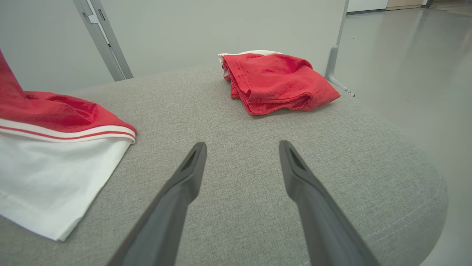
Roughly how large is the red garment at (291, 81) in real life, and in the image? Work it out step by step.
Real size ≈ 14.6 cm
Opposite edges: (231, 85), (325, 79)
Size in pixels = √((325 - 231)² + (85 - 79)²) = 94 px
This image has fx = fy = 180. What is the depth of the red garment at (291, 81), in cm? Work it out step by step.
Distance from the camera = focal length × real size / size in pixels = 180 × 14.6 / 94 = 28.0 cm
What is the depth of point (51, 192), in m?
0.18
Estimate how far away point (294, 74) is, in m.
0.32
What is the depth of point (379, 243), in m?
0.16
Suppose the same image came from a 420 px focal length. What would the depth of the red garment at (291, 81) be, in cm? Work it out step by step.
Distance from the camera = focal length × real size / size in pixels = 420 × 14.6 / 94 = 65.2 cm
